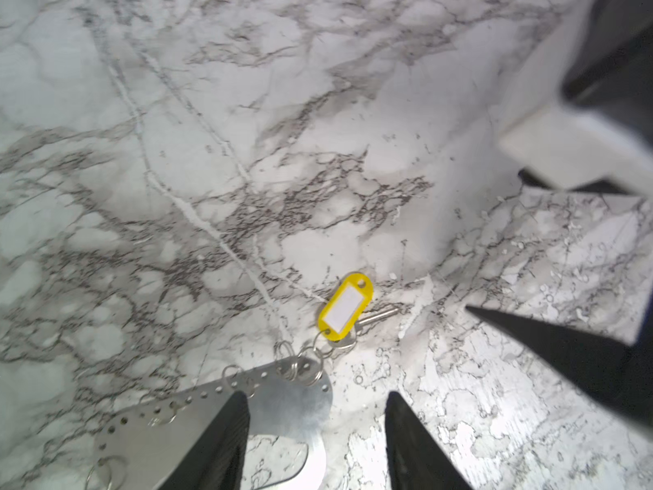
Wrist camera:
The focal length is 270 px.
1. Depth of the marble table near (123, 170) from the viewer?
Roughly 7.8 in.
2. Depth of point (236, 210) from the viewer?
Roughly 7.9 in.
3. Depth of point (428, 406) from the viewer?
Roughly 7.3 in.
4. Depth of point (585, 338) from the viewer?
Roughly 4.2 in.
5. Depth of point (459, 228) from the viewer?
Roughly 8.4 in.
